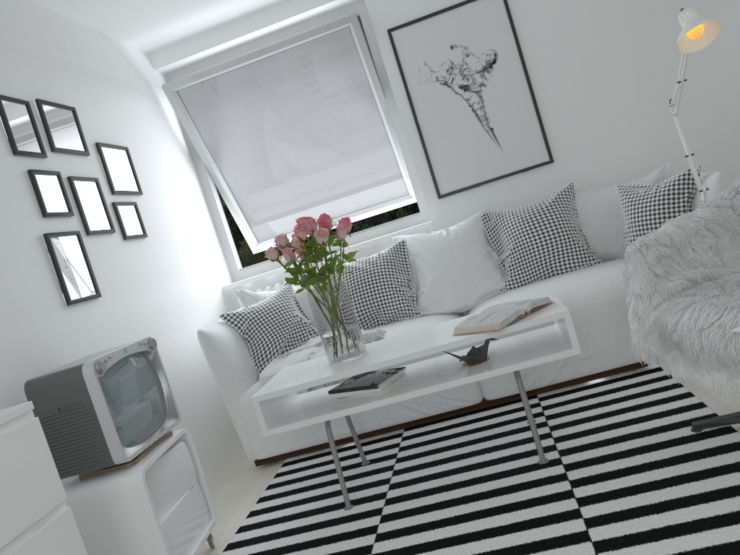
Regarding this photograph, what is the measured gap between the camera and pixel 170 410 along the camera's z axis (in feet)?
7.96

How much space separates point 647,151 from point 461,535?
2726 millimetres

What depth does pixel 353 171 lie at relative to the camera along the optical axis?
4.41 meters

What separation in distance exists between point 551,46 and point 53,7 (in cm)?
270

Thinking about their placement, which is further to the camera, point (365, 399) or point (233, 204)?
point (233, 204)

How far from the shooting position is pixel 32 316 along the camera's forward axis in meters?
2.41

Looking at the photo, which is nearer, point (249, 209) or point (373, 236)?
point (373, 236)

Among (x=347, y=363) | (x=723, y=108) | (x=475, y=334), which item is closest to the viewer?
(x=475, y=334)

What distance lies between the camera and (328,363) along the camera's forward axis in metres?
2.63

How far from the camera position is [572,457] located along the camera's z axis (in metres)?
2.26

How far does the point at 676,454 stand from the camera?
2048 millimetres

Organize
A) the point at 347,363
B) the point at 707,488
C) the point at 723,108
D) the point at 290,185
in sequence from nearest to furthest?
the point at 707,488, the point at 347,363, the point at 723,108, the point at 290,185

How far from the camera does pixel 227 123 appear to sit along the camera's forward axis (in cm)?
419

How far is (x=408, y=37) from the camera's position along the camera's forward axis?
153 inches

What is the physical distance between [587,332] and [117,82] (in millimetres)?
2844

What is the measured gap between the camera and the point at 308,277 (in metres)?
2.50

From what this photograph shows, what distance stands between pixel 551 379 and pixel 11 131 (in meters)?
2.53

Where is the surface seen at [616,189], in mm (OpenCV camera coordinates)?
(1256, -448, 3272)

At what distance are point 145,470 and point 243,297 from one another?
5.44 ft

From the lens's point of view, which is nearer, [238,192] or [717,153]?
[717,153]

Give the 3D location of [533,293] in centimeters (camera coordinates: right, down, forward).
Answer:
(79, 7, 308)

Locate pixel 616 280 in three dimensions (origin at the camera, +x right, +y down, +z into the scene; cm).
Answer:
(113, 1, 292)

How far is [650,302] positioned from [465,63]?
224 centimetres
